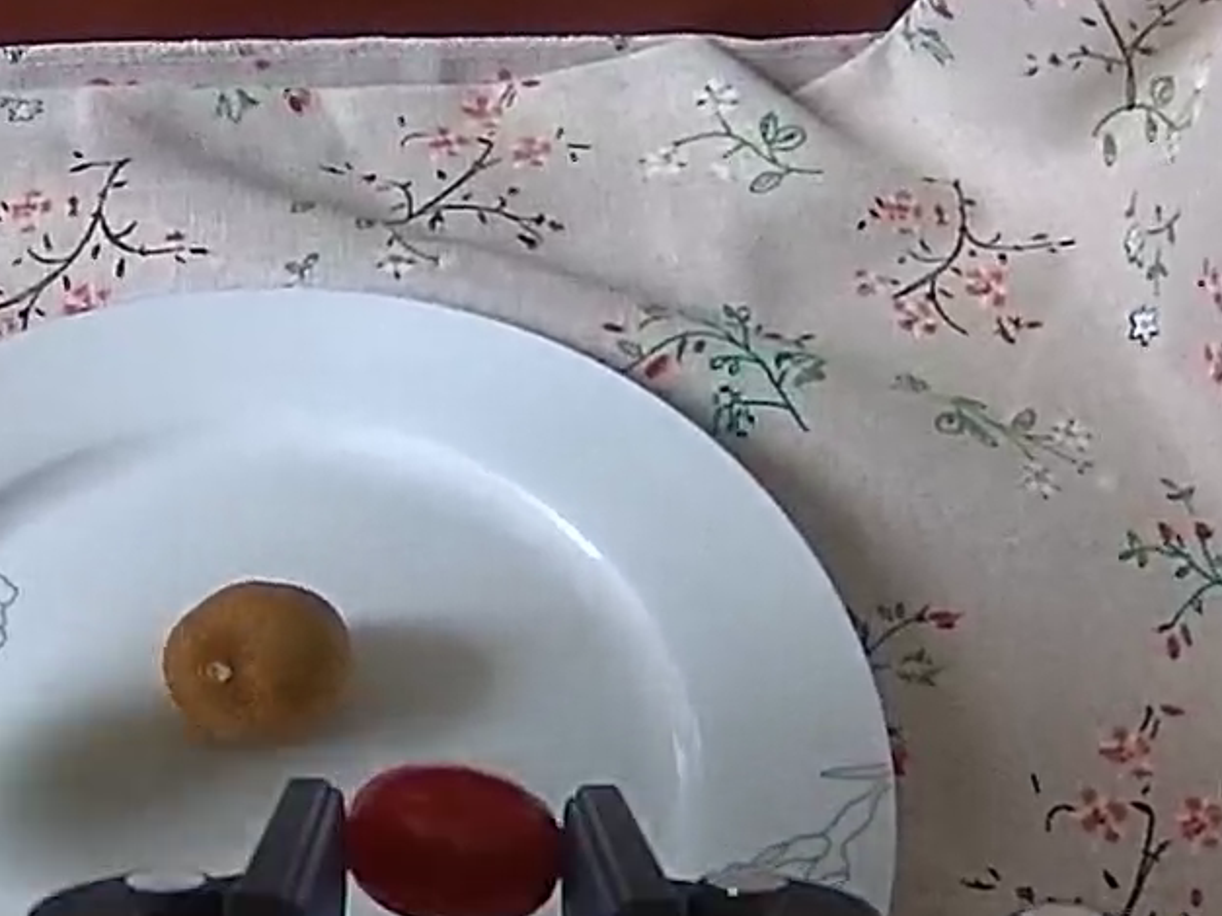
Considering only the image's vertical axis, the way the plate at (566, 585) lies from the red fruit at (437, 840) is up.
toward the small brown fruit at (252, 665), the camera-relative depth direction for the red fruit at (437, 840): farther
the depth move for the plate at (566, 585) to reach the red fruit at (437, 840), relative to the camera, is closer
